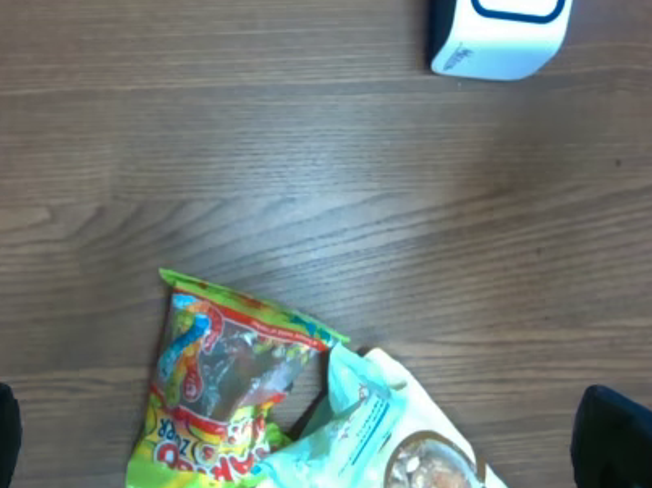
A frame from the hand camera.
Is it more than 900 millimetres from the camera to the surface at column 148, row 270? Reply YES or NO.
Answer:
NO
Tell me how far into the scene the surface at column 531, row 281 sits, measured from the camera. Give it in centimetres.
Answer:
~45.7 centimetres
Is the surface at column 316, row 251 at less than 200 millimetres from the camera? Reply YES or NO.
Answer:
NO
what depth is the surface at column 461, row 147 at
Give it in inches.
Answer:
~17.7 inches
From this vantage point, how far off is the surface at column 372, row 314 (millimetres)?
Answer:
~430 millimetres
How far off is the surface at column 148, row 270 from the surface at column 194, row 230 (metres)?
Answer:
~0.047 metres
